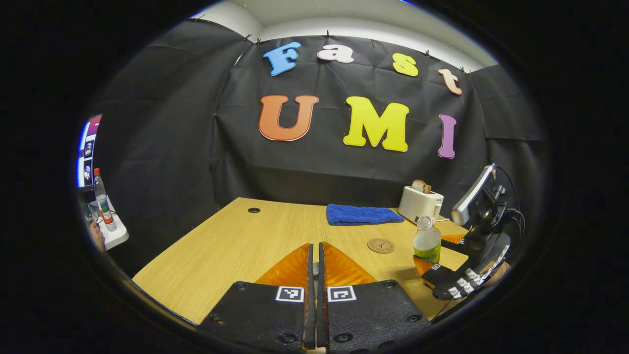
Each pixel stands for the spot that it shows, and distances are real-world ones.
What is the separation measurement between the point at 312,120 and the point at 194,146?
0.62 m

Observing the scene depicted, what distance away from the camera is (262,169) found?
2.406 feet

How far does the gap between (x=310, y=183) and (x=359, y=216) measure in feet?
0.94

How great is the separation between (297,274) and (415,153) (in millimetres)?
808

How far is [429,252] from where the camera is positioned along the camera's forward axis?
18.6cm

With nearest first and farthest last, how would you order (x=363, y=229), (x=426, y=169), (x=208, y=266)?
(x=208, y=266) < (x=363, y=229) < (x=426, y=169)

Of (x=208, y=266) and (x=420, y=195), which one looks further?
(x=420, y=195)

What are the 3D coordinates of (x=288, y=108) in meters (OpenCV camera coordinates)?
(-0.130, -0.418, 0.714)

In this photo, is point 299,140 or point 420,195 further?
point 299,140

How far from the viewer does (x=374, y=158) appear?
692mm

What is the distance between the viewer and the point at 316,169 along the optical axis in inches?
28.11

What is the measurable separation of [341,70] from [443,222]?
1035 millimetres

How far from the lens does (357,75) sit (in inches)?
25.53

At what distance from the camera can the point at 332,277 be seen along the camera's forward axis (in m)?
0.09

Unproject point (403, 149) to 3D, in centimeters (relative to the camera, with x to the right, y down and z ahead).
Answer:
(44.3, -17.7, 67.0)

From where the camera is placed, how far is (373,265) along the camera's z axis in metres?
0.32

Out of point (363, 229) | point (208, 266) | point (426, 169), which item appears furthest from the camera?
point (426, 169)

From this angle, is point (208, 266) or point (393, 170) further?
point (393, 170)

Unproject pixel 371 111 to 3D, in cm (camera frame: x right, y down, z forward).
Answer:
(28.3, -38.9, 66.8)

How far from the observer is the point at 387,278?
0.27 metres

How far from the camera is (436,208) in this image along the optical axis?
18.83 inches

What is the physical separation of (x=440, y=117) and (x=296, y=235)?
1.00 metres

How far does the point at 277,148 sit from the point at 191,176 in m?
0.49
